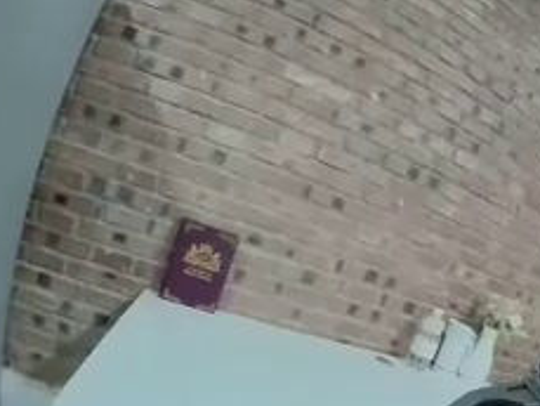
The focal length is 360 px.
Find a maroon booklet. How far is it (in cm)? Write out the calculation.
Position in the image: (196, 274)
Edges: (171, 257), (227, 275)
Apparent size = √((227 − 171)² + (275 − 257)²) = 59 px
Physical size ≈ 15.3 cm
Distance = focal length × physical size / apparent size = 360 × 15.3 / 59 = 93.4 cm
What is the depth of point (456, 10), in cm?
99.7
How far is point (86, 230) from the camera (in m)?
0.848
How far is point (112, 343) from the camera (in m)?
0.583
